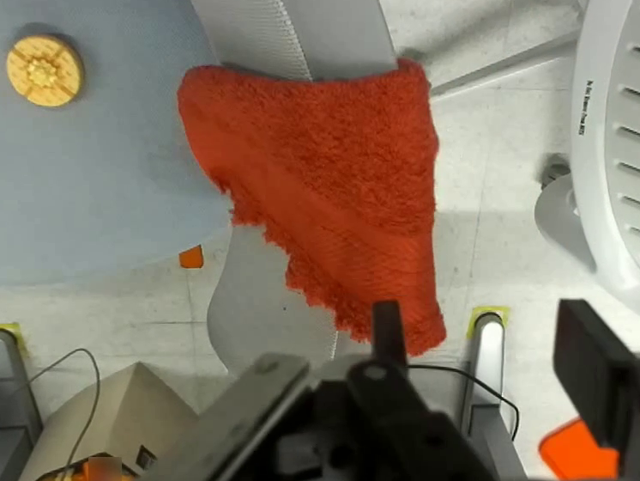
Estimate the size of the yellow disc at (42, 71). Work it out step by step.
Real size: about 7.4 cm
Edges: (7, 71), (82, 71)
Size in pixels = 82 - 7 = 75 px
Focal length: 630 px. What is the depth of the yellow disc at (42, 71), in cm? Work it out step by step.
Depth = focal length * real size / size in pixels = 630 * 7.4 / 75 = 62.2 cm
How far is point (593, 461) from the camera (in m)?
1.655
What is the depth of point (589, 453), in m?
1.649
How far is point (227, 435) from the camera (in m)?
0.100
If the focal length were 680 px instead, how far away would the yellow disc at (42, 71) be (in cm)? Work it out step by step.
Depth = focal length * real size / size in pixels = 680 * 7.4 / 75 = 67.1 cm
